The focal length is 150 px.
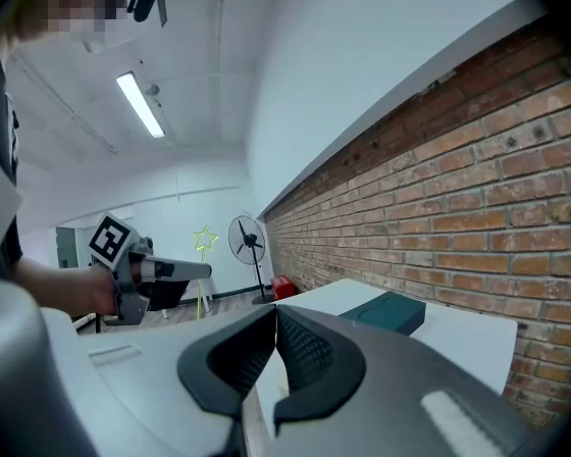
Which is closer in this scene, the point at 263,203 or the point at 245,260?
the point at 263,203

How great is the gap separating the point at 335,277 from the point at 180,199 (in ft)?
9.50

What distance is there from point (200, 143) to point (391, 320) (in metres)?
3.64

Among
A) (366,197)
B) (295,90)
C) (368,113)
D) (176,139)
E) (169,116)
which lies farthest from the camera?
(176,139)

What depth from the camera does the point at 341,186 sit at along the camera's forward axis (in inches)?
31.25

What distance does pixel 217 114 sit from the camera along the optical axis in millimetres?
2044

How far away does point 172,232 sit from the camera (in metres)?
2.43

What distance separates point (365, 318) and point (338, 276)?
59.4 cm

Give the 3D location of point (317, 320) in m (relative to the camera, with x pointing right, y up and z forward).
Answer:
(0.019, -0.053, 0.080)

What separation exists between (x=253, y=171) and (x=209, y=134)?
1.28 metres

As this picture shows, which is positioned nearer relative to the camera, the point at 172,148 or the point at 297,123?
the point at 297,123

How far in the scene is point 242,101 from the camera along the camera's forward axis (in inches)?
72.60

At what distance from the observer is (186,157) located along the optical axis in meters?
2.56

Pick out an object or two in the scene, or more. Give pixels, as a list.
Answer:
- star (203,240)

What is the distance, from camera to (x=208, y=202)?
104.46 inches

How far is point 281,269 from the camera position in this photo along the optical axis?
2218mm

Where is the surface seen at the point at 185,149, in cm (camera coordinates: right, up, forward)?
(-200.7, 161.0, 255.5)

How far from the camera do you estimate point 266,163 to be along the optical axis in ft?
5.18
